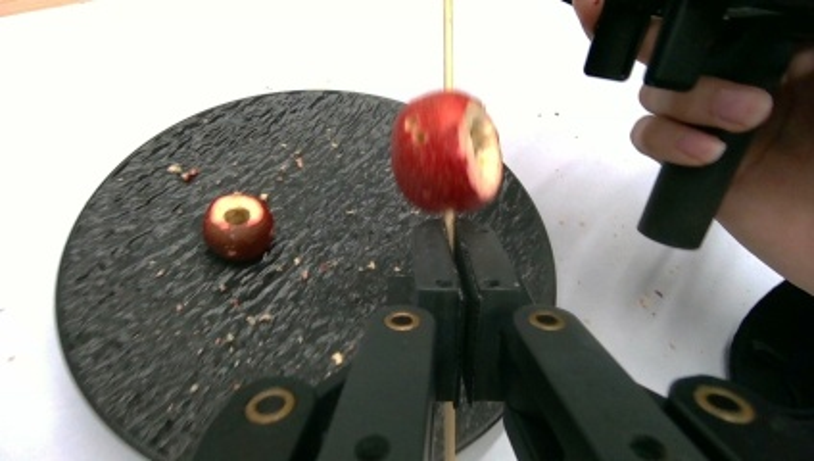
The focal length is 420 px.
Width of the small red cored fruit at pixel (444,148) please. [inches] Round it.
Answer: Best guess: 1 in.
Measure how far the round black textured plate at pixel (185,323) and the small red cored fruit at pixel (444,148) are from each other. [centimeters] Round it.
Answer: roughly 13 cm
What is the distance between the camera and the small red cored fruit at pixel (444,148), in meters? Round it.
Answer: 0.08 m.
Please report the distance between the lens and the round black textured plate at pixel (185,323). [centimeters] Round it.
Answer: Approximately 16 cm.
